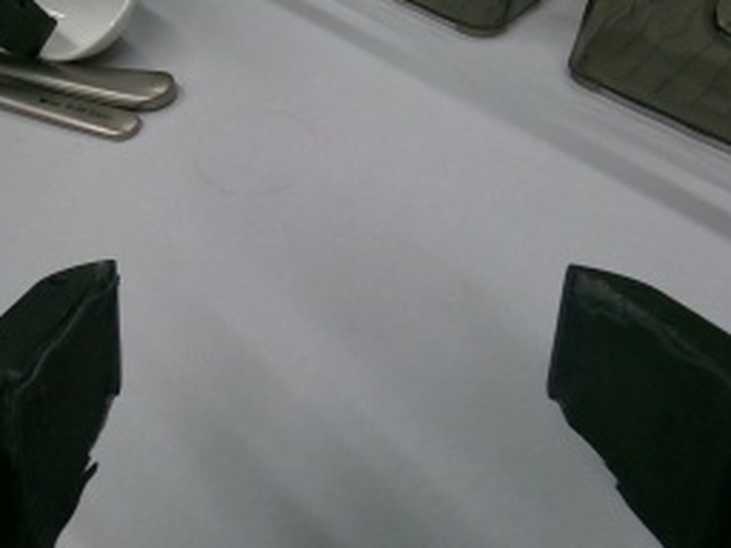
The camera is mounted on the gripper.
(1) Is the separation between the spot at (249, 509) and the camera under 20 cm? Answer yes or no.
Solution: Yes.
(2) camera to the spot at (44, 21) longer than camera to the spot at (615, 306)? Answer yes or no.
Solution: Yes.
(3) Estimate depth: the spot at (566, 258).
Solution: 17.0 cm.
